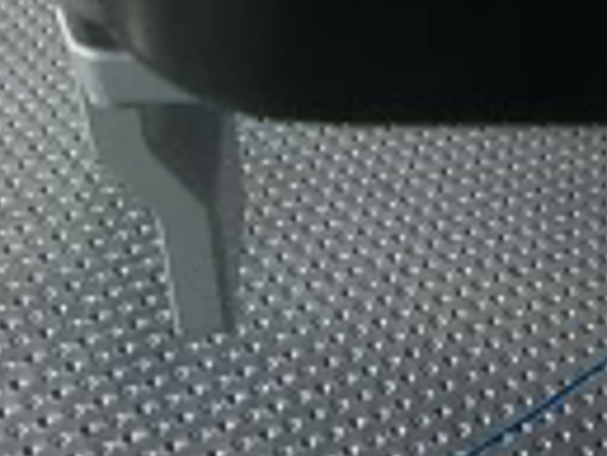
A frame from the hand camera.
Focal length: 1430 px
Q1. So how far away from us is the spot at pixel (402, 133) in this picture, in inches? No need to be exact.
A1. It's about 36 inches away.

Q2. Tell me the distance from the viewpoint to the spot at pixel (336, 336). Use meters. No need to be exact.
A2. About 0.74 meters from the camera.

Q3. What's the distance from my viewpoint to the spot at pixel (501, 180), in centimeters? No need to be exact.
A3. Somewhere near 88 centimeters.

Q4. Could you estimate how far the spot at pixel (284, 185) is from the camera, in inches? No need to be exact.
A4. 33 inches.

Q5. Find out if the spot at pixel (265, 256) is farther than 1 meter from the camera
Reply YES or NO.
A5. NO

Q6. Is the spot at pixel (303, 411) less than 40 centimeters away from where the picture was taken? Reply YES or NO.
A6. NO

